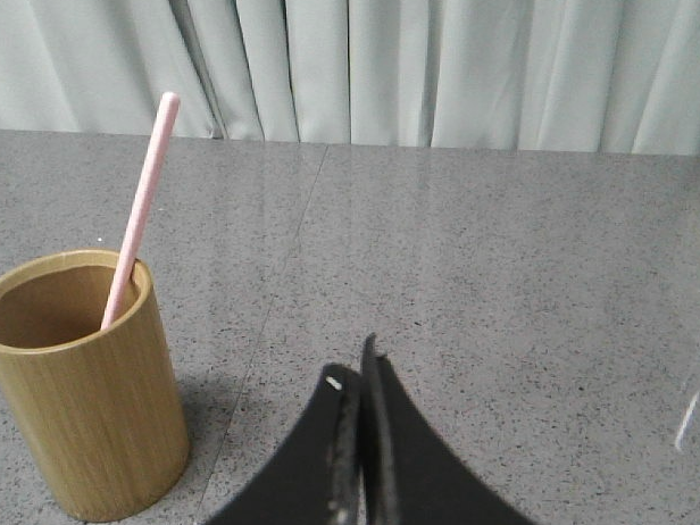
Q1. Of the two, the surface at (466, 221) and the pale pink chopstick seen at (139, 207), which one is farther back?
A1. The surface at (466, 221).

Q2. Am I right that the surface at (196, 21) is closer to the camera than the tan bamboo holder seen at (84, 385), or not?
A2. No.

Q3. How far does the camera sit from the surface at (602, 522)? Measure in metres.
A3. 0.317 m.

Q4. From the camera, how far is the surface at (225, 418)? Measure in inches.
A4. 14.8 in.

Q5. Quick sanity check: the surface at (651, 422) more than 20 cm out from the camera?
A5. Yes.

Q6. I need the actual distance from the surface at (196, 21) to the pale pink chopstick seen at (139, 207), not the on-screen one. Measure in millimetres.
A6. 485 mm.

